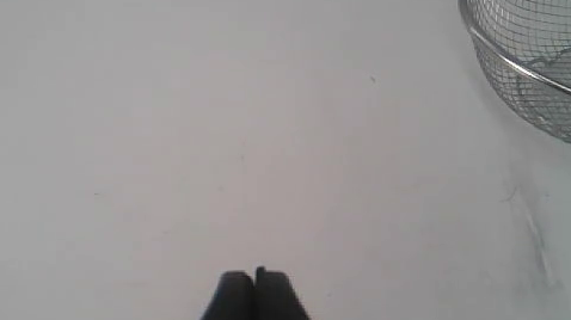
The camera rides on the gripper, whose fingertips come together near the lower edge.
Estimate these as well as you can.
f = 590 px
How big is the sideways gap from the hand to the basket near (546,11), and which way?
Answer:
22.0 cm to the right
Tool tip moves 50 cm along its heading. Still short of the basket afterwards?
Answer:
No
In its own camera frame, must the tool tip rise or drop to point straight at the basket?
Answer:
Up
